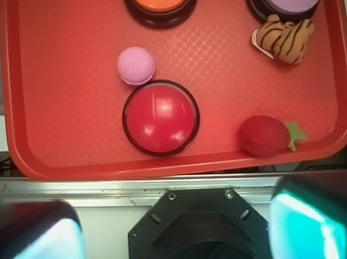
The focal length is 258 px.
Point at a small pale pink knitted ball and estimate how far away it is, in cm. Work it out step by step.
Position in the image: (135, 64)
Edge pixels: (117, 66), (155, 66)
Size in pixels = 155 − 117 = 38 px
Actual size ≈ 4.1 cm
Depth = focal length × actual size ÷ size in pixels = 258 × 4.1 ÷ 38 = 27.8 cm
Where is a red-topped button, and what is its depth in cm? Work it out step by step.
Position in the image: (161, 119)
Edge pixels: (122, 118), (198, 118)
Size in pixels = 198 − 122 = 76 px
Actual size ≈ 8.5 cm
Depth = focal length × actual size ÷ size in pixels = 258 × 8.5 ÷ 76 = 28.9 cm
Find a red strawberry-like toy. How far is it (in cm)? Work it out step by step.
Position in the image: (265, 135)
Edge pixels: (272, 117), (272, 155)
Size in pixels = 155 − 117 = 38 px
Actual size ≈ 4.3 cm
Depth = focal length × actual size ÷ size in pixels = 258 × 4.3 ÷ 38 = 29.2 cm
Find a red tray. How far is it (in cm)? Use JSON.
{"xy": [61, 50], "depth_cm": 30.8}
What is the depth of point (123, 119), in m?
0.292
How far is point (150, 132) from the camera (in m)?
0.277
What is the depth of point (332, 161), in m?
0.322
